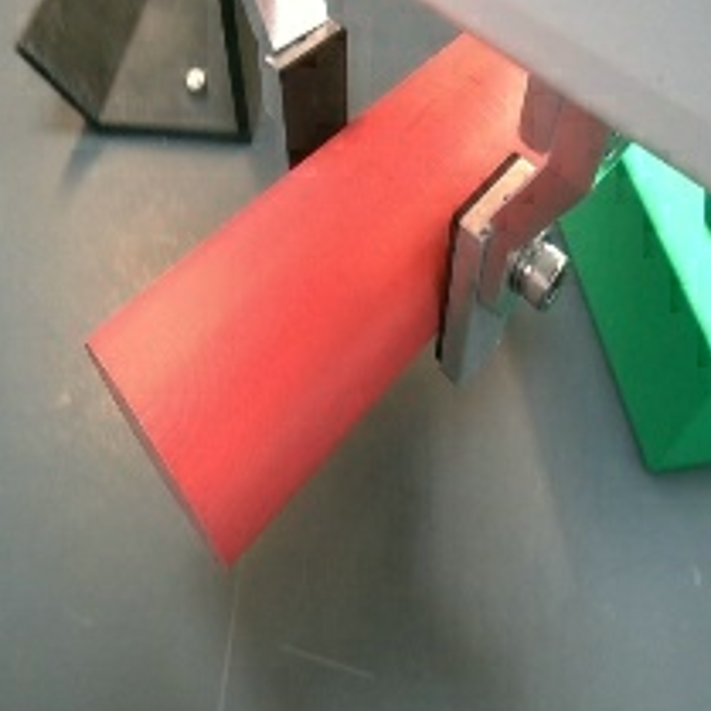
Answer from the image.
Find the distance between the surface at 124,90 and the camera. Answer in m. Roughly 0.279 m
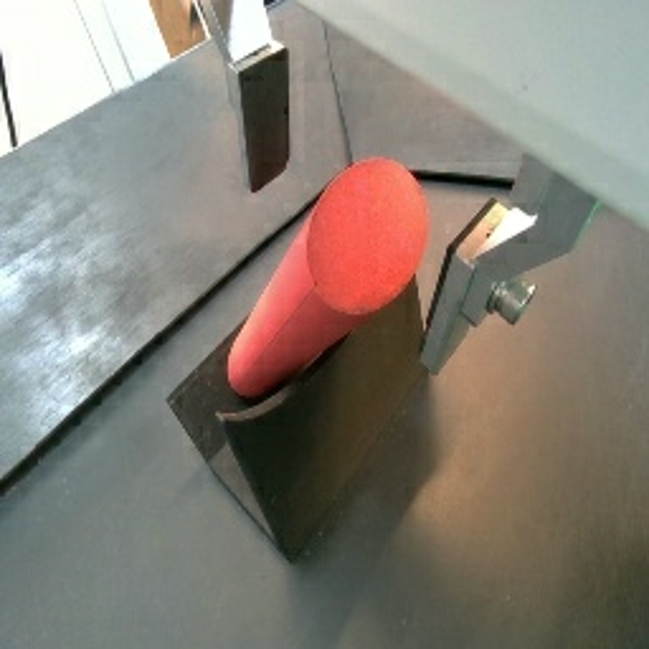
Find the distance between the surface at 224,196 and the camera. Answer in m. Roughly 0.421 m
